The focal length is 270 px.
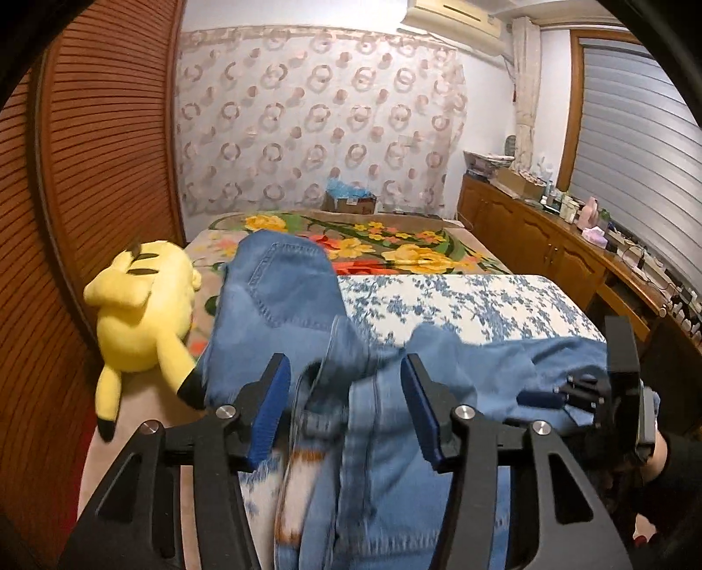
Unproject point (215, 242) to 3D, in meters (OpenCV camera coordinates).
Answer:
(-0.505, -0.210, 0.981)

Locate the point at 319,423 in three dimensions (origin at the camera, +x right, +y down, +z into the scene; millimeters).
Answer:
(-15, 81, 159)

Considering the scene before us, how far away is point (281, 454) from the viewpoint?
19.6 cm

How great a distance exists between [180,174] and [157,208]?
1.109m

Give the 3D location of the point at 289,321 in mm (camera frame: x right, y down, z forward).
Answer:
(-54, 26, 269)

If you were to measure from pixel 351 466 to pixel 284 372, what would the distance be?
8.2 cm

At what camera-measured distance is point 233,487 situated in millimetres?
47

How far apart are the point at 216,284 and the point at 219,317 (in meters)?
0.509

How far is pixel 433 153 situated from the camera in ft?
5.893

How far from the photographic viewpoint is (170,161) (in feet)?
2.691

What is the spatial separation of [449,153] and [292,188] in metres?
1.249

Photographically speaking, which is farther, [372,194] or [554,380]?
[372,194]

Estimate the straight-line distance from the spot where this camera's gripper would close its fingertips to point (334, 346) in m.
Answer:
0.039

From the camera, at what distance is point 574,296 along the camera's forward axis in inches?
41.71

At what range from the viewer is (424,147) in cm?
177.3

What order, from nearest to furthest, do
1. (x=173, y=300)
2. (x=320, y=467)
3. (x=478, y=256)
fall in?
(x=320, y=467), (x=173, y=300), (x=478, y=256)

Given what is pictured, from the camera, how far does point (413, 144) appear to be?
1757 mm

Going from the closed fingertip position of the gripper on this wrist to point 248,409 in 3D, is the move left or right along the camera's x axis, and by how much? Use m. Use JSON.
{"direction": "left", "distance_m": 0.029}

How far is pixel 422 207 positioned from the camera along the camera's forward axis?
6.709 ft

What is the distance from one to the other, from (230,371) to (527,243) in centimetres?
177.1

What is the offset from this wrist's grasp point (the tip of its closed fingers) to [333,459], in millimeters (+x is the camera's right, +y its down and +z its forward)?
(-6, 68, 17)

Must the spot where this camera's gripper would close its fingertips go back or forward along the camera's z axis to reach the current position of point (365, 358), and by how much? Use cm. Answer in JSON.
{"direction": "forward", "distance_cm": 4.0}

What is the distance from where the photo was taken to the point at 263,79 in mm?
1332

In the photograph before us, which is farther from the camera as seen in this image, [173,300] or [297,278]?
[173,300]

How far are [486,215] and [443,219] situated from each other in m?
0.442

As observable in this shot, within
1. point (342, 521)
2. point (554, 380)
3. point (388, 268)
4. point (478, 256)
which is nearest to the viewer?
point (342, 521)

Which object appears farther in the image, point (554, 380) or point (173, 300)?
point (173, 300)
